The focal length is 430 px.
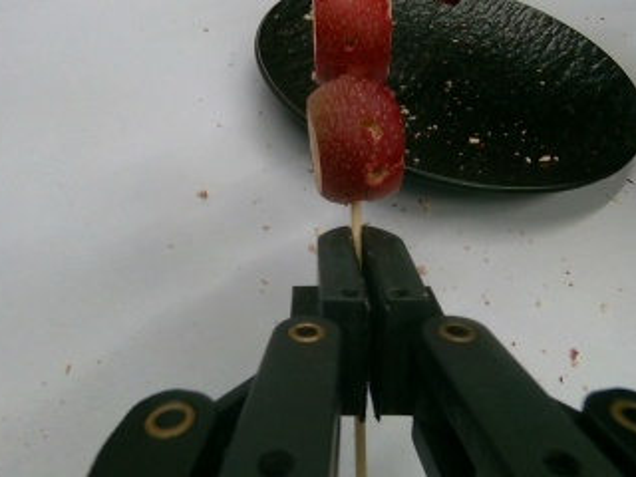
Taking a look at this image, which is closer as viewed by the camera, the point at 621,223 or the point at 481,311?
the point at 481,311

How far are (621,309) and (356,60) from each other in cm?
15.2

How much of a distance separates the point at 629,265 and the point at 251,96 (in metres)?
0.20

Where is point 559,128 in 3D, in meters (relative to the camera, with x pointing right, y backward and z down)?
(0.124, -0.223, -0.057)

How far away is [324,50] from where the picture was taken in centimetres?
9.3

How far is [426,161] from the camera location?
18.5cm

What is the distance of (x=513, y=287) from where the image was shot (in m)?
0.17

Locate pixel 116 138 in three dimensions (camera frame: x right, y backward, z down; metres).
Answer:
(-0.095, -0.201, -0.047)

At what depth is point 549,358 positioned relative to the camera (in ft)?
0.51

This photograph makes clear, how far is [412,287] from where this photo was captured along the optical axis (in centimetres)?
8.1

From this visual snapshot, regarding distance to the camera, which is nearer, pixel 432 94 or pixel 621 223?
pixel 621 223

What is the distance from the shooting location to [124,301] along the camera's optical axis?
150mm

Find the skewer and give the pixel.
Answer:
[352,223]

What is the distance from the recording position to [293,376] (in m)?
0.06

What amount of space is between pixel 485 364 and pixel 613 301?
144mm

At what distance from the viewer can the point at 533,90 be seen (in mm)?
248

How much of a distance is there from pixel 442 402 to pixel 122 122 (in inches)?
7.93

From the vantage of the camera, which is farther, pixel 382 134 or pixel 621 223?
pixel 621 223
